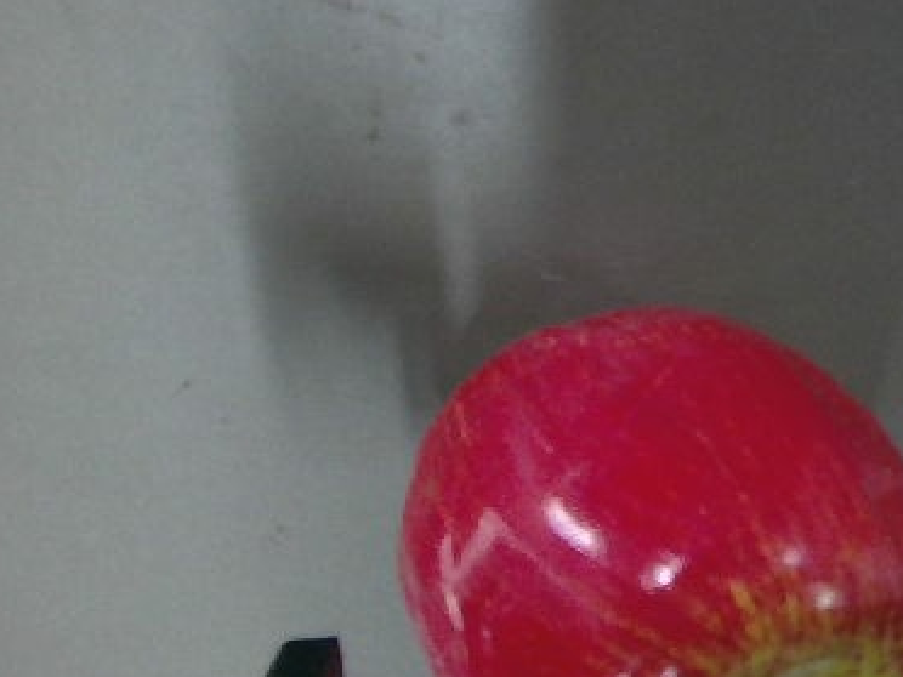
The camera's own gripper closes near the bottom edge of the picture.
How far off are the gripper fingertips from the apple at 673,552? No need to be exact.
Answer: I'd put it at 3 cm.
